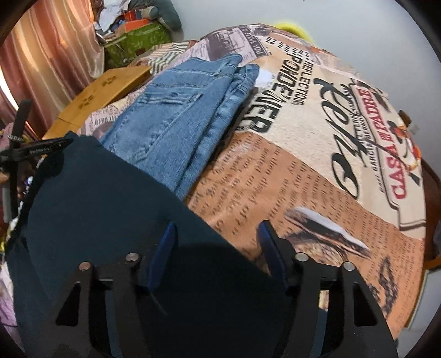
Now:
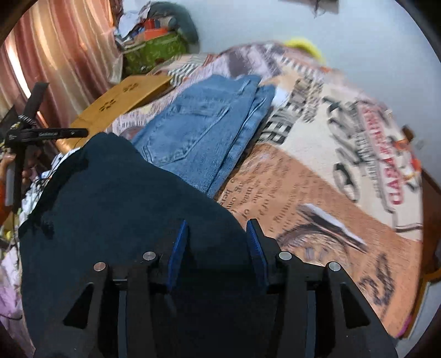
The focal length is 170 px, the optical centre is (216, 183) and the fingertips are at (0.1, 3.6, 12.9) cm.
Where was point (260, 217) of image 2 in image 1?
[239, 228]
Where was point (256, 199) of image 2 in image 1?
[232, 206]
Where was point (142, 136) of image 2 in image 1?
[110, 134]
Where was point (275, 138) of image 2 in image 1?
[259, 124]
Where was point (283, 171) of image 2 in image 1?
[269, 165]
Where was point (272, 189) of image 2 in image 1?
[254, 190]
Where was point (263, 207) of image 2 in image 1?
[241, 216]
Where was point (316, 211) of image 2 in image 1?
[310, 215]
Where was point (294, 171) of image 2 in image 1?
[282, 165]
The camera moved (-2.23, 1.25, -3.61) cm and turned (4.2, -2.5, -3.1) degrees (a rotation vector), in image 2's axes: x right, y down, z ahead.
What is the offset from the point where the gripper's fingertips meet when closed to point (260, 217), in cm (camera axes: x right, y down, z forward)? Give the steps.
In image 1: (239, 228)
Lens distortion: small
With the camera's turn undone = (239, 228) rotated by (-4.2, 2.5, 3.1) degrees = (244, 243)
Shift in y = 243 − 217 = 26 px
Pixels from centre = 243 − 183 = 60 px
Depth = (focal length × move down − pixels from centre × move ahead) / shift = (170 × 1.25 − 60 × (-3.61)) / 26 = (212.5 − (-216.6)) / 26 = 429.1 / 26 = 16.5 cm
Right of the camera ≈ 4.5 cm
Down from the camera ≈ 3.4 cm
From the fingertips = (right, down, depth) − fingertips = (4.5, 3.4, 16.5) − (0.1, 3.6, 12.9) = (4.4, -0.2, 3.6) cm
Is that point where the fingertips would close? no
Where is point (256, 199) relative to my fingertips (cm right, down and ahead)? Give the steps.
In image 1: (232, 206)
Lens distortion: small
With the camera's turn undone = (232, 206) rotated by (-4.2, 2.5, 3.1) degrees = (238, 220)
Shift in y = 220 − 199 = 21 px
Pixels from centre = 220 − 183 = 37 px
Depth = (focal length × move down − pixels from centre × move ahead) / shift = (170 × 1.25 − 37 × (-3.61)) / 21 = (212.5 − (-133.57)) / 21 = 346.07 / 21 = 16.5 cm
Right of the camera = (x − centre x) × depth / focal length = (256 − 216) × 16.5 / 170 = 3.9 cm
Down from the camera = (y − centre y) × depth / focal length = (199 − 183) × 16.5 / 170 = 1.6 cm
From the fingertips = (right, down, depth) − fingertips = (3.9, 1.6, 16.5) − (0.1, 3.6, 12.9) = (3.8, -2.0, 3.6) cm
Is that point where the fingertips would close? no
